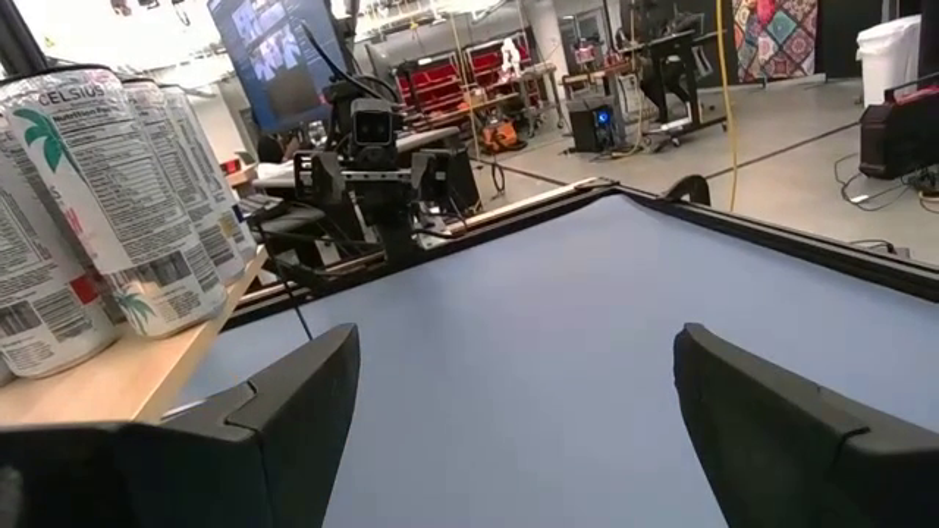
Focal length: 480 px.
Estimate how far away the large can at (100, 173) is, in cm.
25.2
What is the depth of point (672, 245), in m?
0.59
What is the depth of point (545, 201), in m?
0.85
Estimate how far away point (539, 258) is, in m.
0.66
